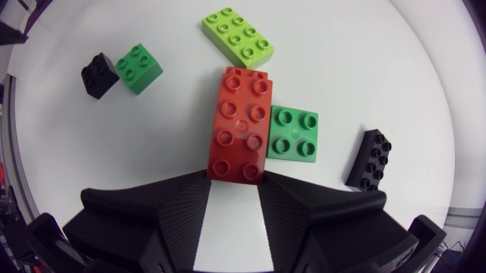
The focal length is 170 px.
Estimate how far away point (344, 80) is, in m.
0.154
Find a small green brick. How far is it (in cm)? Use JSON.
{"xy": [292, 136], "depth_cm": 9.6}
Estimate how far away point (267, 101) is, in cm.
10.0
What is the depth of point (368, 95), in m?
0.156
